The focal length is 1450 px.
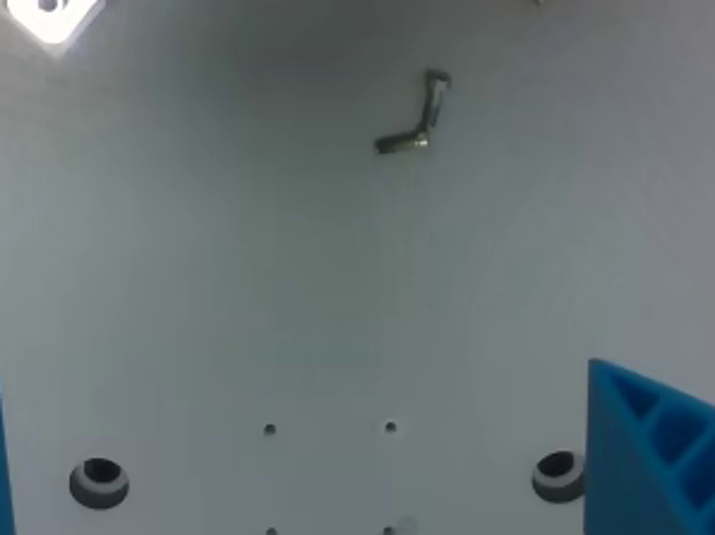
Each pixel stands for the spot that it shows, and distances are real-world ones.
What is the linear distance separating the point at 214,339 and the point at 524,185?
0.080m

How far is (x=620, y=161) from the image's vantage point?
0.328 meters

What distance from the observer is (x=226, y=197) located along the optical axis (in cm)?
32.5

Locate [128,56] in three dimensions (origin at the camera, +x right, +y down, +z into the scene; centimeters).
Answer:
(-4.9, -4.5, 31.0)

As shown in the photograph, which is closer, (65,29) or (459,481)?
(65,29)

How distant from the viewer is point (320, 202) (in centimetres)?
32.7

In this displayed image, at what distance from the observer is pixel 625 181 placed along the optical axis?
33.0 centimetres

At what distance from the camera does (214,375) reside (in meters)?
0.342

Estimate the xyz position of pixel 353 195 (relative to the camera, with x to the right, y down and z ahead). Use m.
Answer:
(-0.001, -0.016, 0.327)

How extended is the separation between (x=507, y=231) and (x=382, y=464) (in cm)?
6.7

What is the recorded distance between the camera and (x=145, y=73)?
312mm

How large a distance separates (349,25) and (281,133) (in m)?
0.028

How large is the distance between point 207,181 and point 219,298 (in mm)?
29

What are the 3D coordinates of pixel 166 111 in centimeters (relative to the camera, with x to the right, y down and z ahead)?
(-4.2, -3.4, 31.6)

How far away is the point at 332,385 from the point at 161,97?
0.081 metres

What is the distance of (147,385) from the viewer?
34.2 centimetres

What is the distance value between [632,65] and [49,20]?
4.92 inches

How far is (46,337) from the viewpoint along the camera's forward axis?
1.100ft

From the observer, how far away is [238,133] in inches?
12.56
